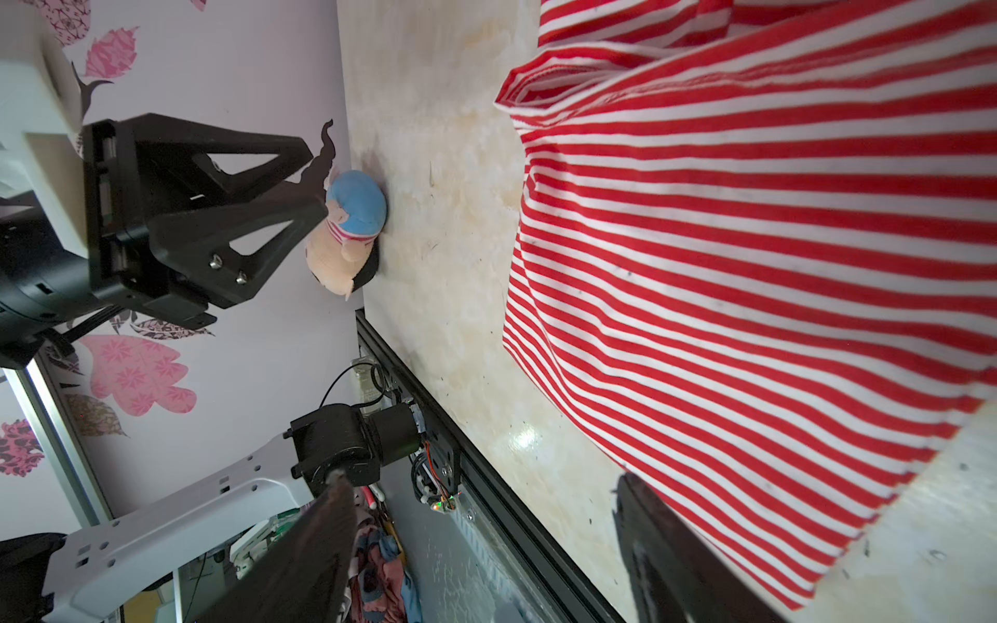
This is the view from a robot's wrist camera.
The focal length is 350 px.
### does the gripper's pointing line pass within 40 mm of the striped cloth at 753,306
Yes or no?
No

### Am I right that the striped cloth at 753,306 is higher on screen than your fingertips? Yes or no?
Yes

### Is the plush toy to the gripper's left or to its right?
Left

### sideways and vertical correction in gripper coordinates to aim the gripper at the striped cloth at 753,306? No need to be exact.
Right: 102 mm and up: 26 mm

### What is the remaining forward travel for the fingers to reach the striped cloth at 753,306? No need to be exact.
About 58 mm

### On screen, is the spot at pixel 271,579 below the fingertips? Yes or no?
Yes

